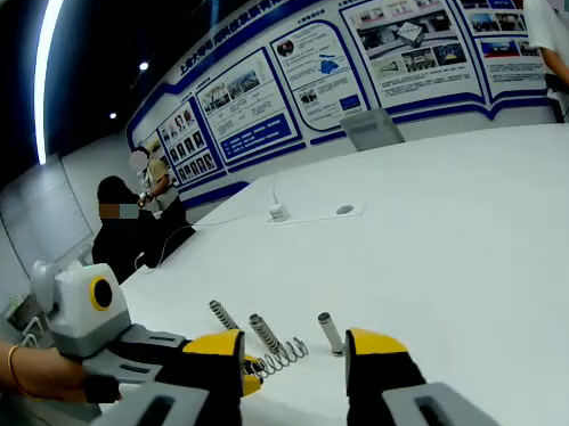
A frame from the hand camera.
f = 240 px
depth to the surface at 436,113 = 162 cm
depth to the surface at 388,124 = 142 cm
depth to the surface at 89,221 = 340 cm
depth to the surface at 381,196 = 52 cm
depth to the surface at 285,14 = 173 cm
depth to the surface at 95,224 = 350 cm
